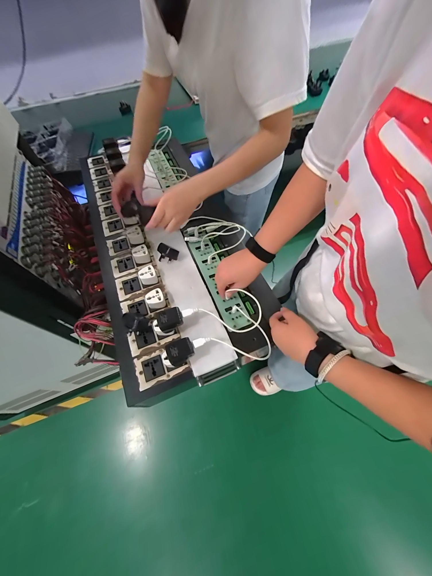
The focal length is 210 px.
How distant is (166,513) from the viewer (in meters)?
0.94

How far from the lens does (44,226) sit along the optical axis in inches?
23.42

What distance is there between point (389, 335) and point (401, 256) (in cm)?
8.6

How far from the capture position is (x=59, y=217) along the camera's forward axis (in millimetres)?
674

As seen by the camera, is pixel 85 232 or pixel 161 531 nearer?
pixel 85 232

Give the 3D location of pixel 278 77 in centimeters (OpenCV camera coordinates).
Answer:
(10.7, -35.8, 36.1)

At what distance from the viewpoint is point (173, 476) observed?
1.04 meters

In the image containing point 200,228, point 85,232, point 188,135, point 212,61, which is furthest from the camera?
point 188,135

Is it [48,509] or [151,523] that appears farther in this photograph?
[48,509]

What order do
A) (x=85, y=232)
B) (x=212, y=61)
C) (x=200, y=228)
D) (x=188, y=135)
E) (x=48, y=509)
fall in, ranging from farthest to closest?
(x=48, y=509), (x=188, y=135), (x=85, y=232), (x=200, y=228), (x=212, y=61)

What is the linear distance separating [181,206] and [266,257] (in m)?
0.21

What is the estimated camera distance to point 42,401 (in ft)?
3.33

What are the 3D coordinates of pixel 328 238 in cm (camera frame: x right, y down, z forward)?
(14.6, -6.5, 27.6)

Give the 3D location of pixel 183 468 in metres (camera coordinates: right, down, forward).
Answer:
(-0.165, 0.913, 1.071)

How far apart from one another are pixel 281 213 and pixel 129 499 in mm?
1401

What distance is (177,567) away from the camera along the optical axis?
2.660ft

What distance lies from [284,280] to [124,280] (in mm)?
493

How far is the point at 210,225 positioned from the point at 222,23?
369 millimetres

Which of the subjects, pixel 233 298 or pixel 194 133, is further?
pixel 194 133

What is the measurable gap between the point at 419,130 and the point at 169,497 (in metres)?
1.41

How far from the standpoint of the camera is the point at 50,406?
42.29 inches

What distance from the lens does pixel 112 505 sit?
1.01m

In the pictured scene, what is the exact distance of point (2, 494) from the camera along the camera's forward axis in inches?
39.39
